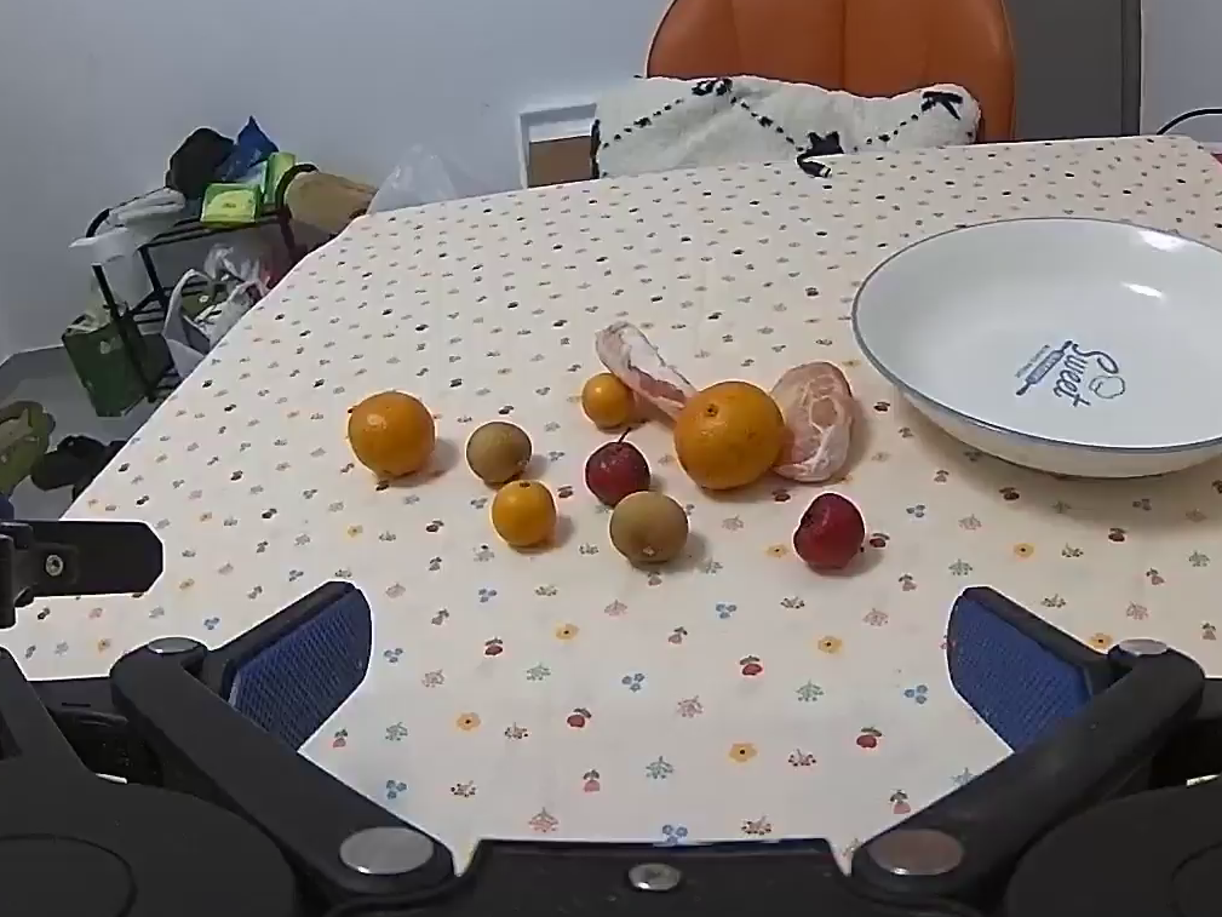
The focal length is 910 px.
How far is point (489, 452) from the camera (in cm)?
37.4
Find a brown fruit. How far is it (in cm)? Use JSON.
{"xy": [644, 527], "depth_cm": 31.5}
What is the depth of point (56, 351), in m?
2.38
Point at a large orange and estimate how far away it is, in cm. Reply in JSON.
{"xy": [389, 429], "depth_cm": 38.4}
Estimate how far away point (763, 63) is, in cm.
110.9
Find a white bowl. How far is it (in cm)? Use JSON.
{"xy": [1068, 347], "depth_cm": 39.3}
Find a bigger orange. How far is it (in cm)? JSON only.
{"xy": [733, 423], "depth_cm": 33.7}
